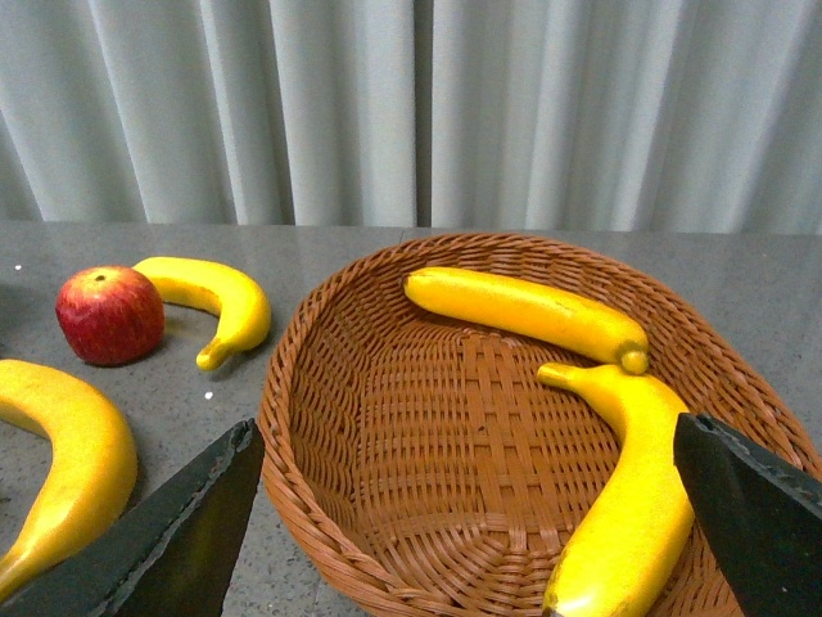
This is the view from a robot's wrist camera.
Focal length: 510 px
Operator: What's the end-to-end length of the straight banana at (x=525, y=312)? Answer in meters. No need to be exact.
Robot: My estimate is 0.18 m.
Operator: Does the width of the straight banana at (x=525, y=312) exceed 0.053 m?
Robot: no
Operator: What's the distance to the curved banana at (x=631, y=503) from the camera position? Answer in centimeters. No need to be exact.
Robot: Roughly 21 cm from the viewpoint.
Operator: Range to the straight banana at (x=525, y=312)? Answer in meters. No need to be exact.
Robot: Its depth is about 0.37 m.
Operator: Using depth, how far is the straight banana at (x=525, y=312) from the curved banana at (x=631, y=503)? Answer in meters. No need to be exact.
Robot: Roughly 0.17 m in a straight line.
